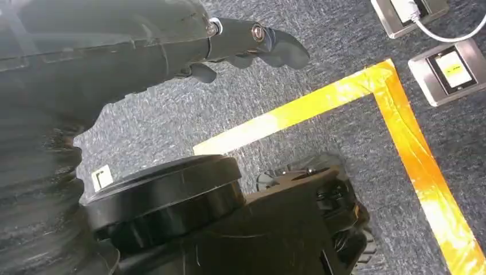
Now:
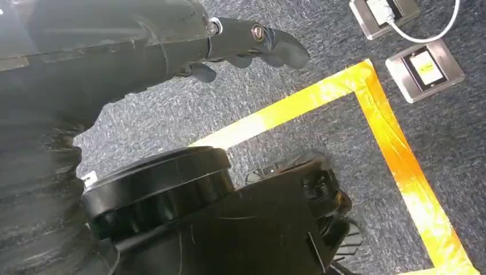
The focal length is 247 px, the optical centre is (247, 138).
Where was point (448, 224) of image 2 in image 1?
[471, 237]
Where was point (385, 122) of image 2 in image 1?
[406, 126]
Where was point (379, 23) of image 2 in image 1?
[402, 20]
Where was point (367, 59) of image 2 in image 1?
[388, 59]
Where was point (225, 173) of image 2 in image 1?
[235, 184]
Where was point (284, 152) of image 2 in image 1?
[297, 153]
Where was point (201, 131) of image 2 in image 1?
[213, 129]
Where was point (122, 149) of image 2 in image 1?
[134, 145]
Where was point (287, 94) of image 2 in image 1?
[302, 93]
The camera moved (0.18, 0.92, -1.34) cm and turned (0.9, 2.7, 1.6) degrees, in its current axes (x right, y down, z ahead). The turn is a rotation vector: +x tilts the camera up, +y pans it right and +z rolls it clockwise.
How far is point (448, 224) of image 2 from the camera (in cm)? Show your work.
Match in image 1: (471, 237)
Lens distortion: small
With the camera's turn undone = (471, 237) rotated by (-0.9, -2.7, -1.6) degrees = (454, 231)
Shift in y = 231 − 224 = 7 px, too small to triangulate
Depth by eye ≈ 51.3 cm
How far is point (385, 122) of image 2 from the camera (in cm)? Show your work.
Match in image 1: (406, 126)
Lens distortion: small
With the camera's turn undone = (406, 126) rotated by (-0.9, -2.7, -1.6) degrees = (390, 126)
Shift in x = 390 − 385 = 5 px, too small to triangulate
Depth by eye ≈ 55.4 cm
